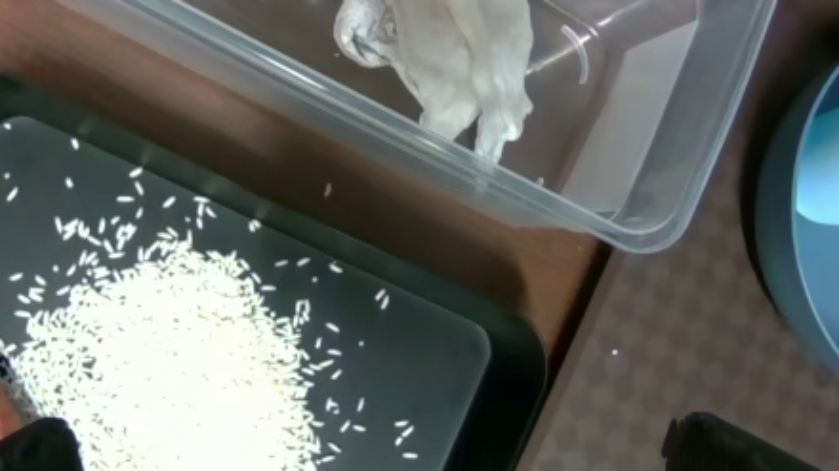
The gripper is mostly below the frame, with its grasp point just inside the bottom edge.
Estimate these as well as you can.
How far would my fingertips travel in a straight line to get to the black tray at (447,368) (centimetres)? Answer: 20.8
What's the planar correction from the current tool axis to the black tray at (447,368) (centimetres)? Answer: right 3.8, then down 11.8
